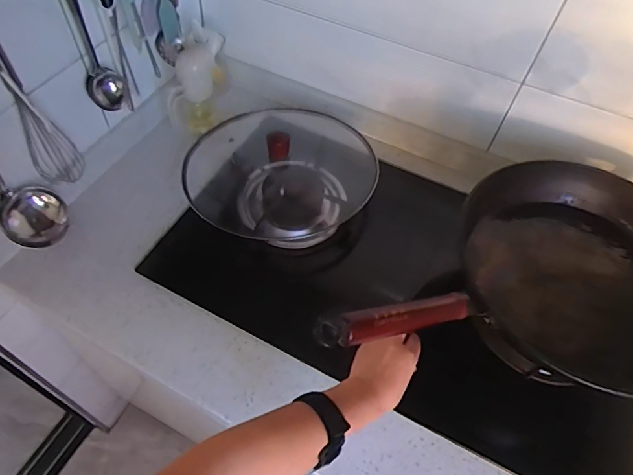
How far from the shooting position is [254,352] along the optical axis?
0.623 m

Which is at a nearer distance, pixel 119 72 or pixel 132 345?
pixel 132 345

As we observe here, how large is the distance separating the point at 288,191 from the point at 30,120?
0.378 metres

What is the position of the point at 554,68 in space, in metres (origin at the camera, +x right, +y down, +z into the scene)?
(0.339, -0.242, 0.655)

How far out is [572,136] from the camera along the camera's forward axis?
727mm

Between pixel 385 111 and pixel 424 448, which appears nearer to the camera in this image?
pixel 424 448

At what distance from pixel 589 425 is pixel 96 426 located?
110.1 centimetres

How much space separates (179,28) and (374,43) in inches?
13.53

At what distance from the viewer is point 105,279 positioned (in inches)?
26.21

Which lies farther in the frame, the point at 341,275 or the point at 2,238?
the point at 341,275

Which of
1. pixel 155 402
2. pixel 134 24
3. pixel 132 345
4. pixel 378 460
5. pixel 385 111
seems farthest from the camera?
pixel 155 402

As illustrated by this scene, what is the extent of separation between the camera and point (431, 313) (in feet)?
1.577

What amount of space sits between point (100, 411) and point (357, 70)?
39.73 inches

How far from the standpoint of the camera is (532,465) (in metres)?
0.722

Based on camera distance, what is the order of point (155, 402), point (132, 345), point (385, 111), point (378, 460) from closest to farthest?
point (378, 460) < point (132, 345) < point (385, 111) < point (155, 402)

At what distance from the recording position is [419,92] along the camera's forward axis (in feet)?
2.510

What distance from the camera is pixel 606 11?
1.905 ft

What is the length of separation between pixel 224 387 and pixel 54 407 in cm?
82.6

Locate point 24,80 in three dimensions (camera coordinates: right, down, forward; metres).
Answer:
(-0.365, -0.197, 0.554)

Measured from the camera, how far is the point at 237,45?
856 mm

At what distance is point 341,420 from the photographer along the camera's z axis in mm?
444

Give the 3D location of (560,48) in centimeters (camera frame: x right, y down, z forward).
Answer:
(33.7, -26.1, 63.3)

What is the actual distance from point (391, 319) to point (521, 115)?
1.542 ft
